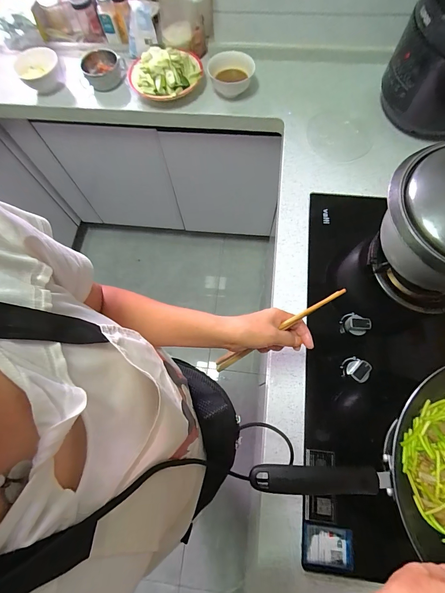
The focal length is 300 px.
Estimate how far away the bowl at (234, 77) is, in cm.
82.2
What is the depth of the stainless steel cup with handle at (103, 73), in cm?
83.9
